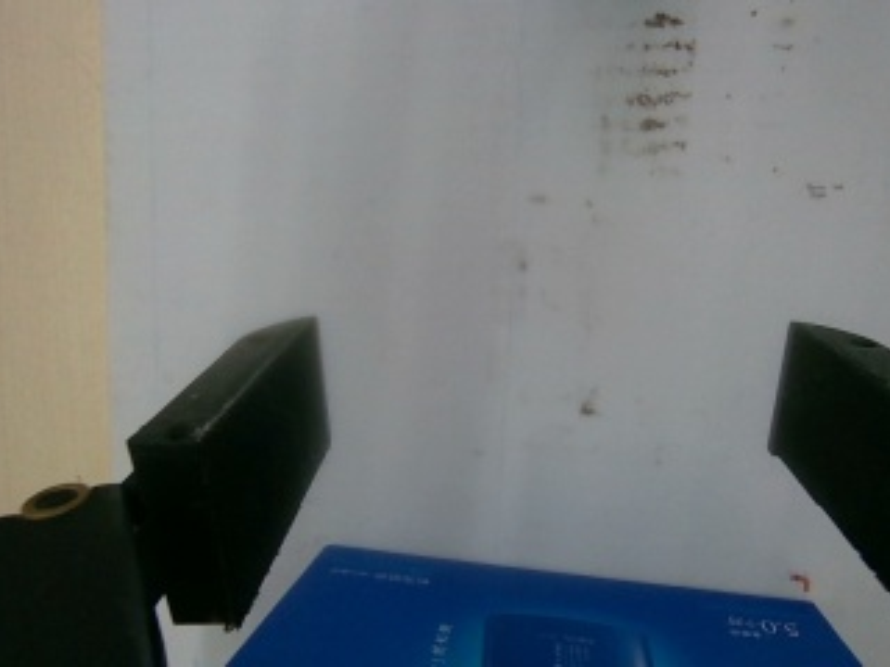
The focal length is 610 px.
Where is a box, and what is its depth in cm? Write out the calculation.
Location: (379, 610)
Edge pixels: (276, 607), (813, 607)
Size in pixels = 813 - 276 = 537 px
Real size: about 24.8 cm
Depth = focal length * real size / size in pixels = 610 * 24.8 / 537 = 28.2 cm
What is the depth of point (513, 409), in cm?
29.5
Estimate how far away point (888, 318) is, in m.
0.28
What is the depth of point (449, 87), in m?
0.28
